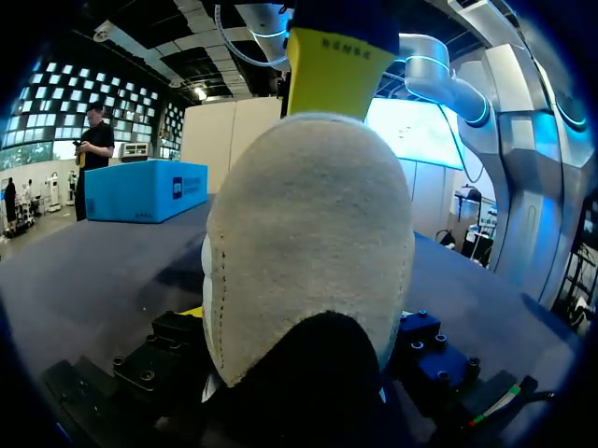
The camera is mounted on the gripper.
farther of the spot at pixel column 424, row 205 and the spot at pixel column 171, row 154 = spot at pixel column 171, row 154
the spot at pixel column 156, row 368/the spot at pixel column 174, row 303 farther from lens = spot at pixel column 174, row 303
range to the spot at pixel column 439, row 238 (cm) = 218.9
the spot at pixel column 288, row 194 depth (cm) = 5.0
the spot at pixel column 410, row 294 distance from viewpoint (cm) = 18.2
